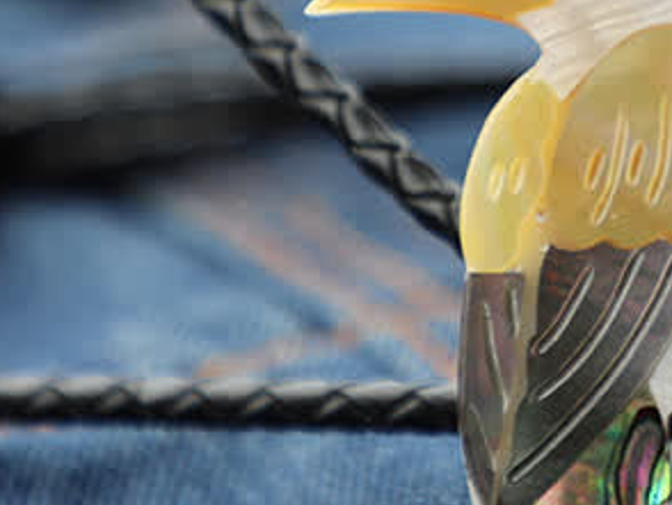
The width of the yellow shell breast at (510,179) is 5 mm.
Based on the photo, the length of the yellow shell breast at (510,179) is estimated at 13 mm.
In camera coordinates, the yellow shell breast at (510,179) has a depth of 185 mm.
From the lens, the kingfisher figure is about 184 mm away.
